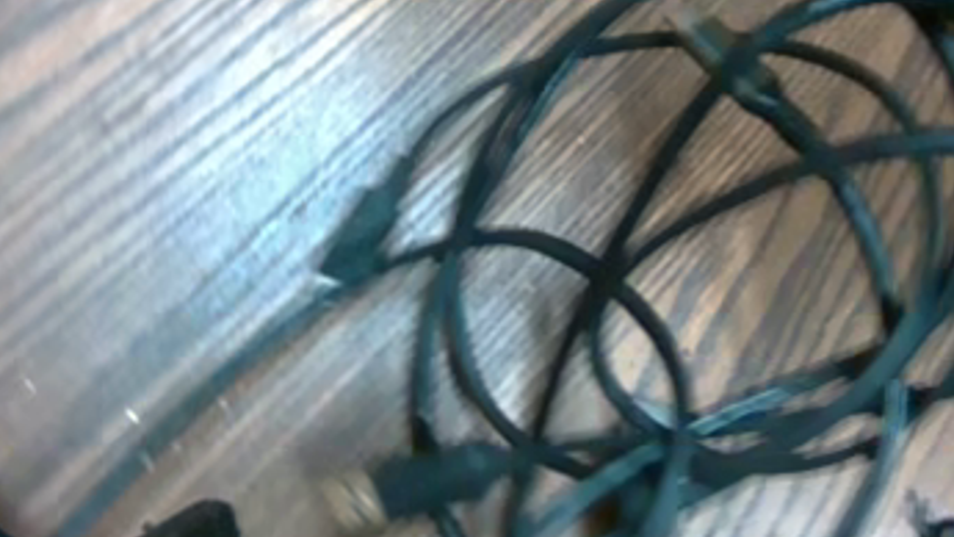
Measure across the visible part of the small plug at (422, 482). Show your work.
Real size ≈ 4.5 cm
Edges: (330, 508), (511, 458)
Apparent size = sqrt((511 - 330)^2 + (508 - 458)^2) = 188 px
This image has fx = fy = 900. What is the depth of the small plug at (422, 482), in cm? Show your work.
Distance from the camera = focal length * real size / apparent size = 900 * 4.5 / 188 = 21.5 cm
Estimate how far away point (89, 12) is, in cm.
21.7
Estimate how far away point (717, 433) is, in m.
0.24
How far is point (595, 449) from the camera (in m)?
0.23
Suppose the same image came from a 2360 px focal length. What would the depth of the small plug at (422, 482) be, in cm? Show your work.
Distance from the camera = focal length * real size / apparent size = 2360 * 4.5 / 188 = 56.5 cm
